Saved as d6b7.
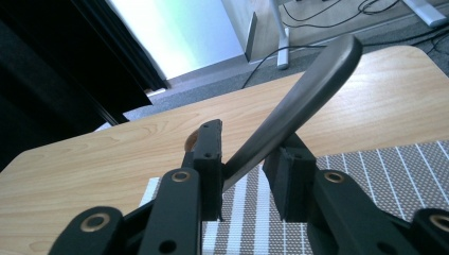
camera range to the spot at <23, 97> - 122 centimeters
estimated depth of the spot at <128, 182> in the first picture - 30 centimeters
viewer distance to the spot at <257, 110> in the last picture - 29 centimeters
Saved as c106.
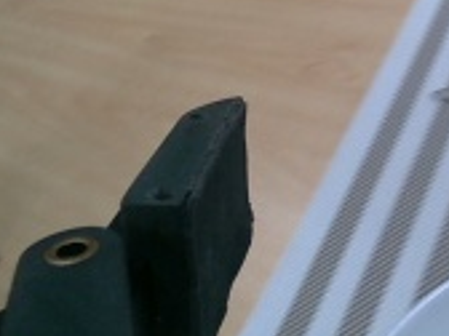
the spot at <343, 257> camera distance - 24 centimeters
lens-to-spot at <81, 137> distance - 36 centimeters
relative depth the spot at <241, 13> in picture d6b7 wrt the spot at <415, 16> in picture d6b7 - 58 centimeters
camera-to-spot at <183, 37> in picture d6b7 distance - 168 centimeters
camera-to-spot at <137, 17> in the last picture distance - 40 centimeters
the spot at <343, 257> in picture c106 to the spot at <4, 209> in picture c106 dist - 20 centimeters
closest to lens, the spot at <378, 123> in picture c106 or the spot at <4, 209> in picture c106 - the spot at <378, 123> in picture c106
